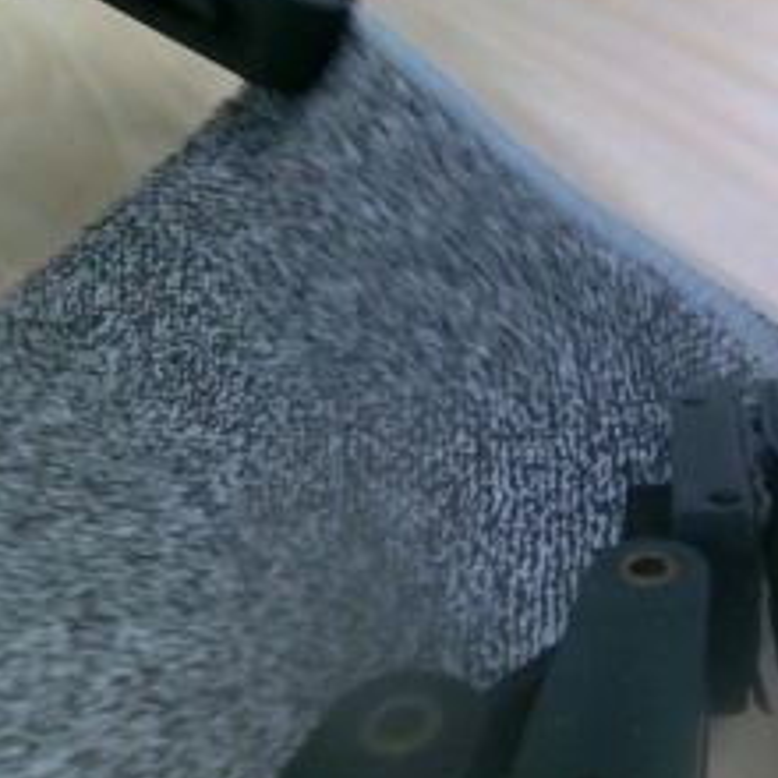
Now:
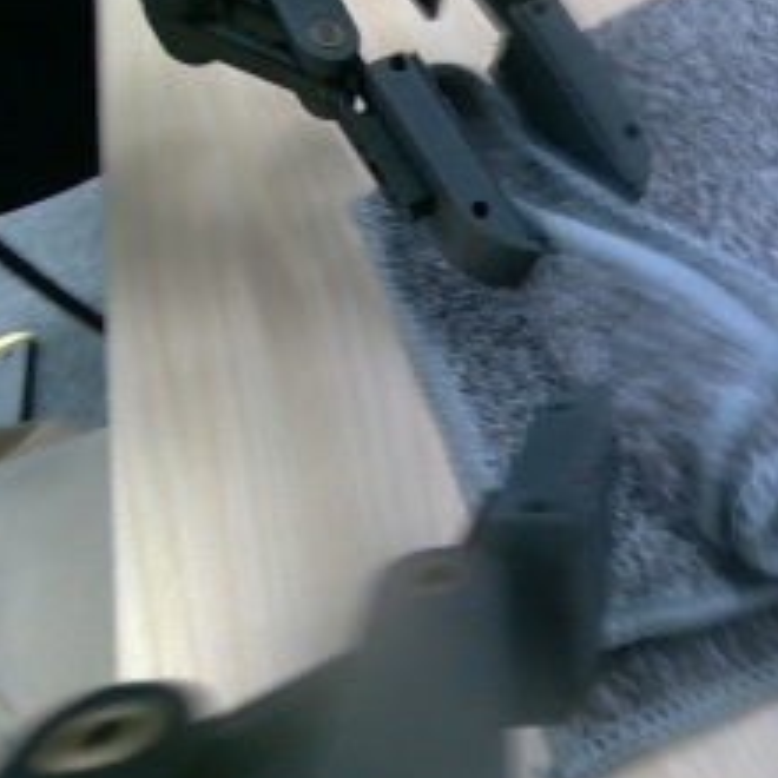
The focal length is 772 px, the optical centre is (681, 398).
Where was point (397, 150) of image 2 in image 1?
moved
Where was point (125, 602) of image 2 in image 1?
out of view
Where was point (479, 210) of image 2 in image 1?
moved
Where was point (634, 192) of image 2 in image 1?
moved
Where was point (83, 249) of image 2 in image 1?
out of view
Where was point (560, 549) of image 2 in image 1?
moved
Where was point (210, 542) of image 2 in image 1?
out of view
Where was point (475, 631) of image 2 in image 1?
on the gripper
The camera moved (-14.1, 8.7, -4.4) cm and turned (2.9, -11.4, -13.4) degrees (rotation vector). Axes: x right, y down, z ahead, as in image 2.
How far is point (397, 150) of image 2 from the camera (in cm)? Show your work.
In image 1: it moved, so can't triangulate
Depth by eye ≈ 12.7 cm
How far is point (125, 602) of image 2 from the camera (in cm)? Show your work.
In image 1: out of view, so can't triangulate
Depth by eye ≈ 15.0 cm
